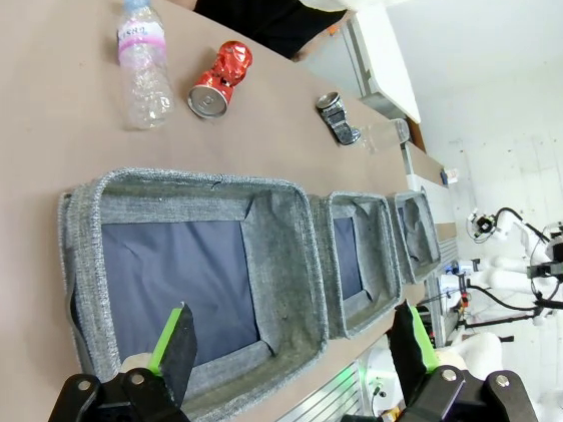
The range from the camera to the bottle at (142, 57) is 33.7 cm.
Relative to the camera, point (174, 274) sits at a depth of 37.2 cm.
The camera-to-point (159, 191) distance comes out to 34.3 cm.
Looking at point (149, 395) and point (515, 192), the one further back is point (515, 192).
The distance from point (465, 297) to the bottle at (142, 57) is 243.2 cm.
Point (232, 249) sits 45.1 cm from the camera.
